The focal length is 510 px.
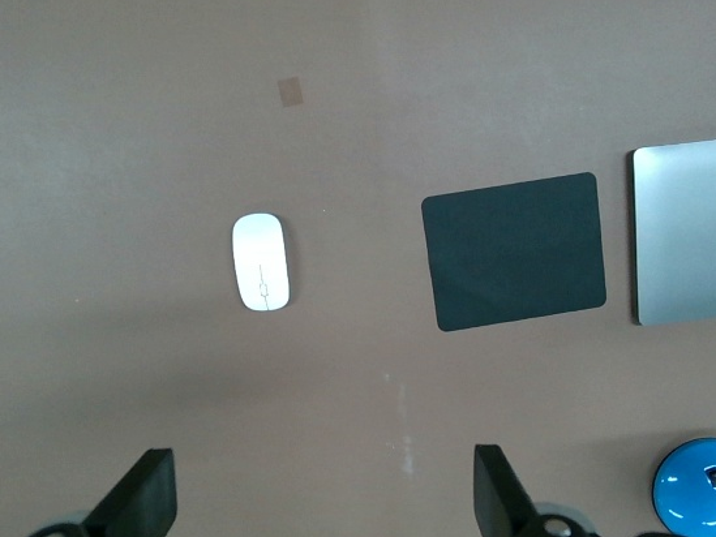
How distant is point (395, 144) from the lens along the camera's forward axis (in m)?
0.572

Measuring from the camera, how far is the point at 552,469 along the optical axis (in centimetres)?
63.9

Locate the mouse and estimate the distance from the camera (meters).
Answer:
(261, 262), 0.580 meters

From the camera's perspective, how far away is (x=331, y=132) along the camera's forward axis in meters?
0.568

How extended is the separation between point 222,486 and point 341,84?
506mm

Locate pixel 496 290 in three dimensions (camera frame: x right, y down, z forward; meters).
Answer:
(0.164, 0.025, 0.601)

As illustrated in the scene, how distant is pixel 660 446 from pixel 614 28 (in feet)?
1.680

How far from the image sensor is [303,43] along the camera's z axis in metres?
0.552

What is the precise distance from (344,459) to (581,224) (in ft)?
1.323

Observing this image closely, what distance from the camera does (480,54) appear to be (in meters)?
0.560

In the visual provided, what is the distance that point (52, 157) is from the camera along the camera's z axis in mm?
563

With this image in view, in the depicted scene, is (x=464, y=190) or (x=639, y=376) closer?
(x=464, y=190)

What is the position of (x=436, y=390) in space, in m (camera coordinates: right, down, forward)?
(0.096, 0.149, 0.618)

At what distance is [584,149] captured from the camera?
1.902ft

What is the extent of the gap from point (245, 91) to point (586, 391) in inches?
21.29

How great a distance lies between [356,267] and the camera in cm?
59.3

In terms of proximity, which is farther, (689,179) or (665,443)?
(665,443)
